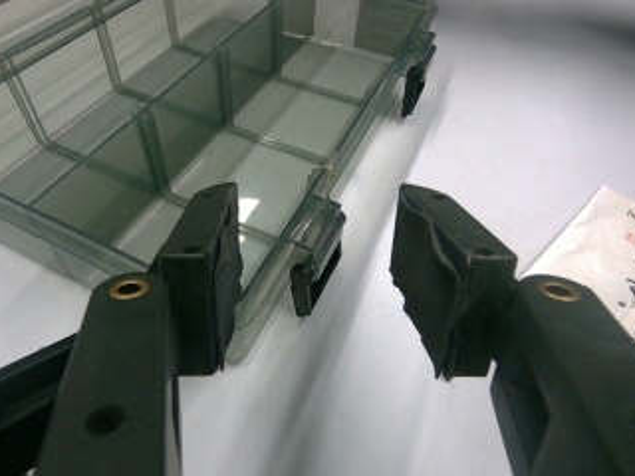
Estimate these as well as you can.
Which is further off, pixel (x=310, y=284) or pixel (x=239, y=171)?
pixel (x=239, y=171)
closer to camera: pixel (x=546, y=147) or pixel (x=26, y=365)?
pixel (x=26, y=365)
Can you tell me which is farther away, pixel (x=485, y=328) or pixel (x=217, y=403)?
pixel (x=217, y=403)
